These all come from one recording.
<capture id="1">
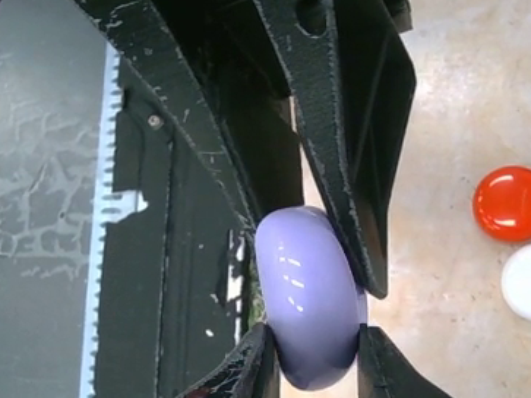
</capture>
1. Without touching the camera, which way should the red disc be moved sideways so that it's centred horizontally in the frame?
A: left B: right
A
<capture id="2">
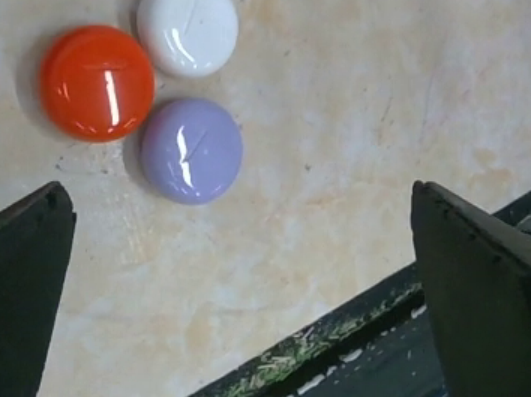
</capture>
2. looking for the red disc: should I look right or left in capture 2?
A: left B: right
A
